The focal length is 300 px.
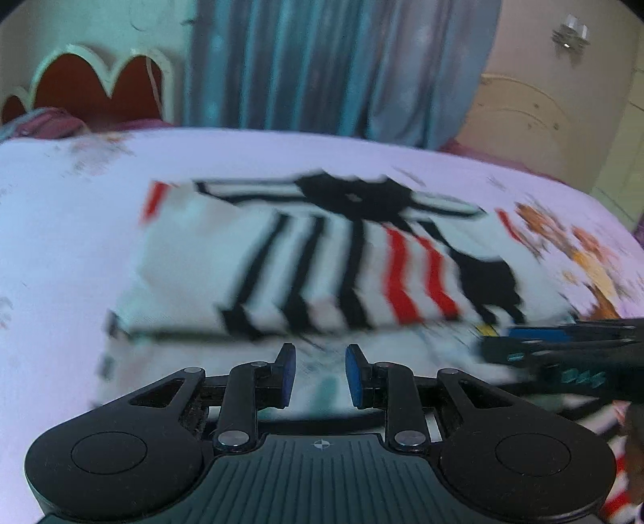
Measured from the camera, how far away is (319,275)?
21.7cm

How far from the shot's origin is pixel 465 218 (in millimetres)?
366

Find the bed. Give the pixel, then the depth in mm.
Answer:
(68, 250), 215 mm

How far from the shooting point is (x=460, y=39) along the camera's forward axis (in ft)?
3.386

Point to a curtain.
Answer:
(330, 69)

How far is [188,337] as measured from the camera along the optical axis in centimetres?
18.3

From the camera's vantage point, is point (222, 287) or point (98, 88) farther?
point (98, 88)

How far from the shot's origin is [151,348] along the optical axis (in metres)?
0.171

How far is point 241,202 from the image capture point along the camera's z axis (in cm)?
30.5

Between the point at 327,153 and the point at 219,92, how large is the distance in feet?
3.798

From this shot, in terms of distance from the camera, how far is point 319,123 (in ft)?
4.547

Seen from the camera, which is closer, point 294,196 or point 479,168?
point 294,196

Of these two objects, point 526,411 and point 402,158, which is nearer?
point 526,411

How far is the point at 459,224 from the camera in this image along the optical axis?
0.346 metres

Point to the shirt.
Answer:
[322, 274]

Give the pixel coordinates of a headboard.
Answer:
[96, 85]

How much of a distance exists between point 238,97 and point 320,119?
430 millimetres

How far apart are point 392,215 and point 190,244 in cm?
22.1

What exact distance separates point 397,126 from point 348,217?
4.199ft

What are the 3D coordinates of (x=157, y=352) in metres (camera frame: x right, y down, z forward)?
(-0.107, 0.046, 0.170)

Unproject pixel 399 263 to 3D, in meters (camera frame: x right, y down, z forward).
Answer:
(0.062, -0.014, 0.242)
